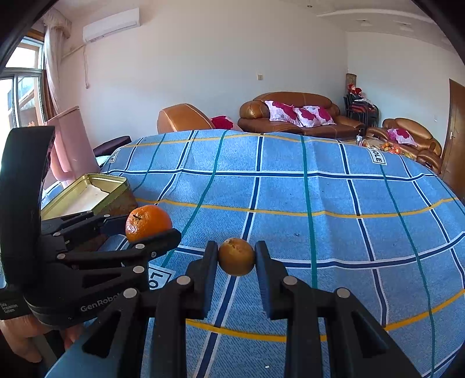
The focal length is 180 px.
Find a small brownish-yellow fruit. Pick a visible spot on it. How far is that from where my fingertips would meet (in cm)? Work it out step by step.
Where the fingertips would meet: at (236, 249), depth ≈ 12.9 cm
Small brownish-yellow fruit: at (236, 255), depth ≈ 10.6 cm
Ahead = object depth − fingertip depth = 10.6 − 12.9 = -2.3 cm
Right of the fingertips ≈ 0.0 cm
Down from the fingertips ≈ -0.3 cm
Distance = √(ahead² + right² + down²) = √((-2.3)² + 0.0² + (-0.3)²) = 2.3 cm
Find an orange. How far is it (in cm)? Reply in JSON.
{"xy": [147, 221], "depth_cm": 13.8}
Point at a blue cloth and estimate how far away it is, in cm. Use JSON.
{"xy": [380, 231], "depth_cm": 17.3}
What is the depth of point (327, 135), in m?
2.08
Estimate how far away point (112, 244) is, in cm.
20.1
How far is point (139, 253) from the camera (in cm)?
10.3
